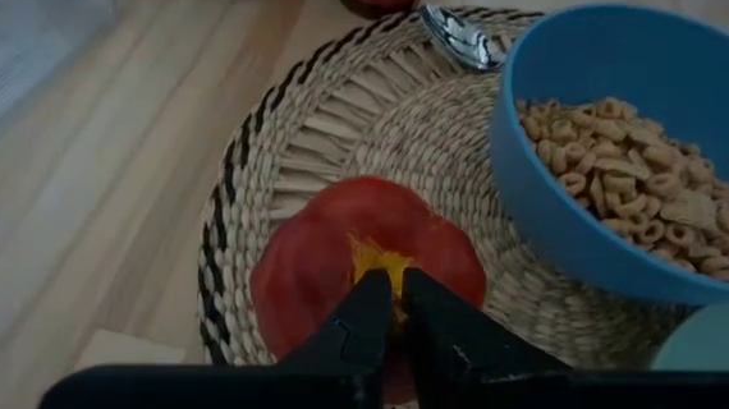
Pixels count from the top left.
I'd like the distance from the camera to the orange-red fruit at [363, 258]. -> about 4.4 inches
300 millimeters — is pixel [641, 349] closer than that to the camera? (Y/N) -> Y
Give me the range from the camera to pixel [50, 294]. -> about 7.1 inches
